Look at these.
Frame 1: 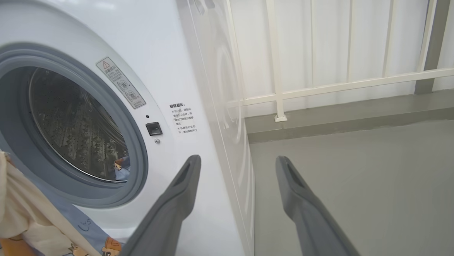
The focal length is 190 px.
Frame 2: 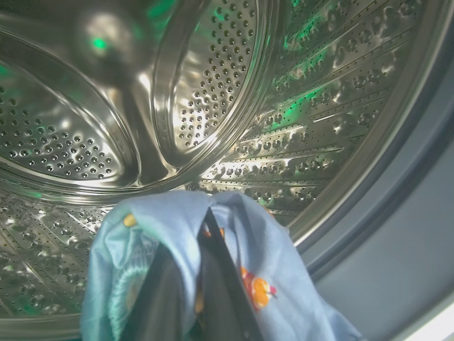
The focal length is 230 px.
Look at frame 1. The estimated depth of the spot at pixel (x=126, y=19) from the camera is 237 mm.
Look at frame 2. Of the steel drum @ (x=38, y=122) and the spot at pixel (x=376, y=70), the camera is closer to the spot at pixel (x=376, y=70).
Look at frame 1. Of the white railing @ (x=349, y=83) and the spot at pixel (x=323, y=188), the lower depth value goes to the spot at pixel (x=323, y=188).
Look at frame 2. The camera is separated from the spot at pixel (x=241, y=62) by 393 mm.
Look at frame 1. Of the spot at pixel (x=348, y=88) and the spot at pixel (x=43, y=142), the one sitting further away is the spot at pixel (x=348, y=88).
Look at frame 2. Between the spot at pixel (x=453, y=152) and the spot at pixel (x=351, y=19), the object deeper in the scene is the spot at pixel (x=351, y=19).
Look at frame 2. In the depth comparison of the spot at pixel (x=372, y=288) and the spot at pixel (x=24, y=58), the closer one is the spot at pixel (x=372, y=288).
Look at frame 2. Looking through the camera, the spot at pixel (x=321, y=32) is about 312 mm away.
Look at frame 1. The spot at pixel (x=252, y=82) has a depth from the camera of 1157 mm.
